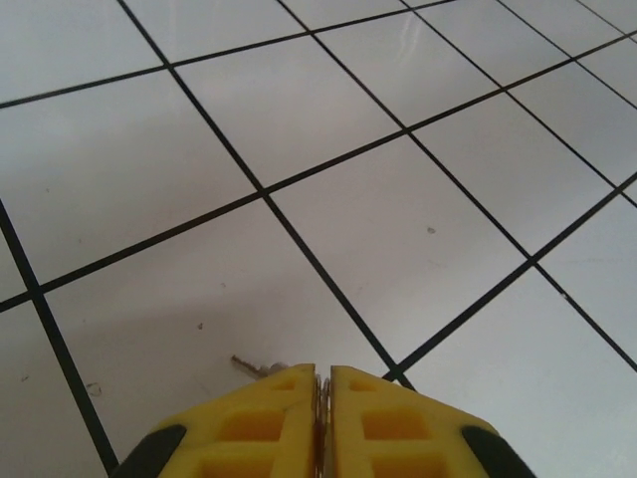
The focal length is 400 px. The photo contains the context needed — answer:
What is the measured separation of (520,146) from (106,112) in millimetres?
239

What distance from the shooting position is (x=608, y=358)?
181 mm

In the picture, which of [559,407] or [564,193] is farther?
[564,193]

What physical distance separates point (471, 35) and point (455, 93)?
3.21 inches

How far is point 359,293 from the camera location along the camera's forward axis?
0.172 m

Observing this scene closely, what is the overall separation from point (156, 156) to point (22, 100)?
0.072 metres

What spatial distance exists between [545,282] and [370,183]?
10.1 cm

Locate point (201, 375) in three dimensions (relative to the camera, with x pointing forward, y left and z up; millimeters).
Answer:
(142, 42, -49)

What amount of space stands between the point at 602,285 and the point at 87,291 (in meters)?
0.242

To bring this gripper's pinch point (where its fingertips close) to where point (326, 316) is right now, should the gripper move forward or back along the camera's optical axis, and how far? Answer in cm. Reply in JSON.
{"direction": "forward", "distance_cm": 7.0}

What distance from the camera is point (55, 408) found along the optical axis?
5.04 inches

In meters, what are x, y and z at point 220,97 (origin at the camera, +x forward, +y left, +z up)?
(0.216, 0.053, 0.079)

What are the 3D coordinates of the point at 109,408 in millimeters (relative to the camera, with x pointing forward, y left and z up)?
(131, 70, -56)

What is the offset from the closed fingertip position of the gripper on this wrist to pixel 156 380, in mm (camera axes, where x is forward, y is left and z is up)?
(45, 58, -15)

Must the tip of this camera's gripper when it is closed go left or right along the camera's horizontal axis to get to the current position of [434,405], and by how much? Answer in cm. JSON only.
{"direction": "right", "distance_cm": 2.0}

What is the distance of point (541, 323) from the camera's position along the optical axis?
183 millimetres

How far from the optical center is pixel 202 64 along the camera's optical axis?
22.7cm

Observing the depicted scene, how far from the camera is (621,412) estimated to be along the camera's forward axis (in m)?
0.168

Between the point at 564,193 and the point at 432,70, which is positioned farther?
the point at 432,70

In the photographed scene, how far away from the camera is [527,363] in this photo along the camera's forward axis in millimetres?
171

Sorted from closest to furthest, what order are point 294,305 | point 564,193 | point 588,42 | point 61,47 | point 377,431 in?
point 377,431
point 294,305
point 61,47
point 564,193
point 588,42

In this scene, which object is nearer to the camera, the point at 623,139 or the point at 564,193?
the point at 564,193

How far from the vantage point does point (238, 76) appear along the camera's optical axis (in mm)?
227

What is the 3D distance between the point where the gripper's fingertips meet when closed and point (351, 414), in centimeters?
2.6

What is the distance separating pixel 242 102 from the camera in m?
0.217

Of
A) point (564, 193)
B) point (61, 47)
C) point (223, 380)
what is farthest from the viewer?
point (564, 193)

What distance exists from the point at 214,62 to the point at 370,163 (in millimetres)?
110
